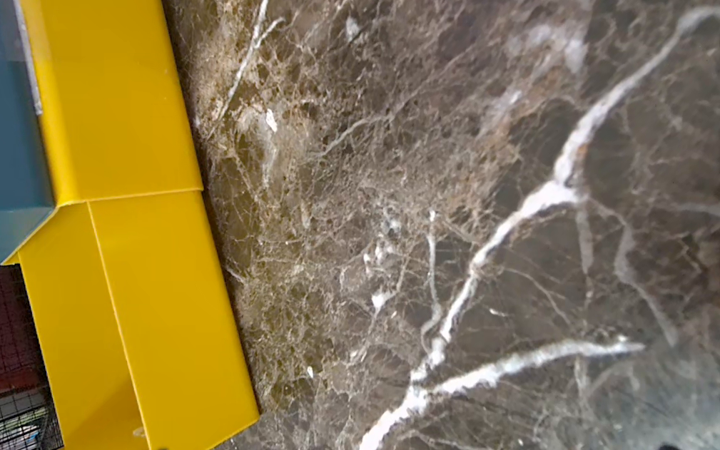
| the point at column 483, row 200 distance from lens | 6.4 inches |
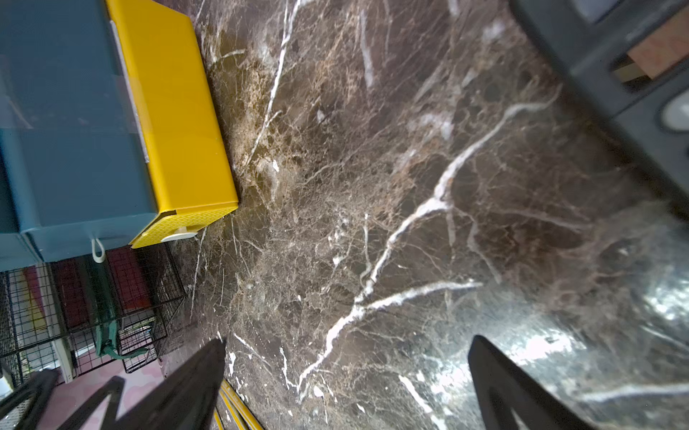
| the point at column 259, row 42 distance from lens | 8.4 inches |
